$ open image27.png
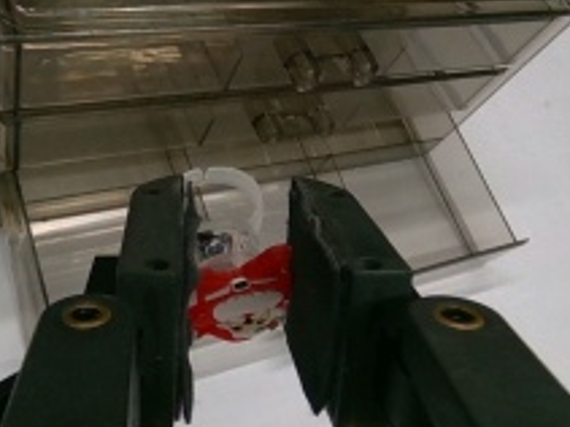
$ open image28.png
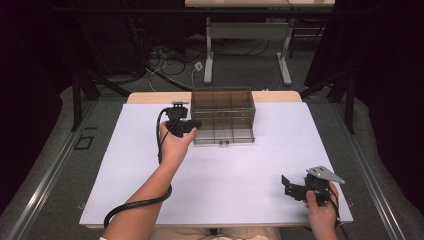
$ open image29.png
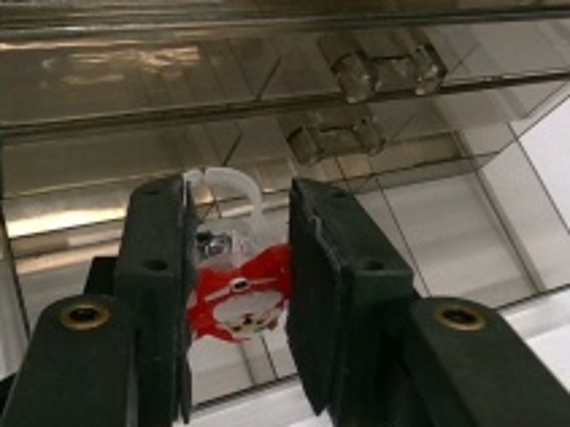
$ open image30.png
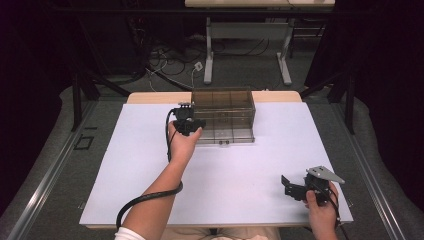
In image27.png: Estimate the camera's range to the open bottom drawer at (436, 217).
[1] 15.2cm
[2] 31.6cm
[2] 31.6cm
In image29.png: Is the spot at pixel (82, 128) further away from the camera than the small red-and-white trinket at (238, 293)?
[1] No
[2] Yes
[2] Yes
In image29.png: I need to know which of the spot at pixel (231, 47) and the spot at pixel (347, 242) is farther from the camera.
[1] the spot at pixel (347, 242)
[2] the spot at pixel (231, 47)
[2] the spot at pixel (231, 47)
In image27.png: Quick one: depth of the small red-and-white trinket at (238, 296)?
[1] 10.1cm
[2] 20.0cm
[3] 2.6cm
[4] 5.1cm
[1] 10.1cm
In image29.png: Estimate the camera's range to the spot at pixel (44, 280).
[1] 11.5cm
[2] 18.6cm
[2] 18.6cm
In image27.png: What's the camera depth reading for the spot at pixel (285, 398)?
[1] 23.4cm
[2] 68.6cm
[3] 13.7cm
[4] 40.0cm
[1] 23.4cm
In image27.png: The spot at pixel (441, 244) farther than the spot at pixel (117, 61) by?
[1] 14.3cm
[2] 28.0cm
[1] 14.3cm
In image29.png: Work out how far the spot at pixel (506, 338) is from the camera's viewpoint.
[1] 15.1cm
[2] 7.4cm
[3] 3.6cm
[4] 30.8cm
[2] 7.4cm
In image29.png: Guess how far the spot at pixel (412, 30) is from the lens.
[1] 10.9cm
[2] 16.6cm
[2] 16.6cm
